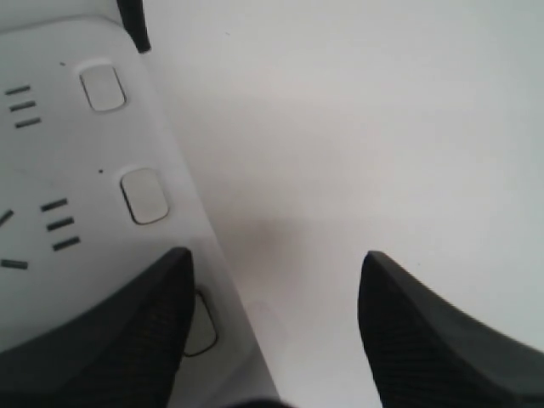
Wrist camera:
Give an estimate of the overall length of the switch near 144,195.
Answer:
It comes to about 1.7 centimetres.
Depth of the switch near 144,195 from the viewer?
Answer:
About 12.3 centimetres from the camera.
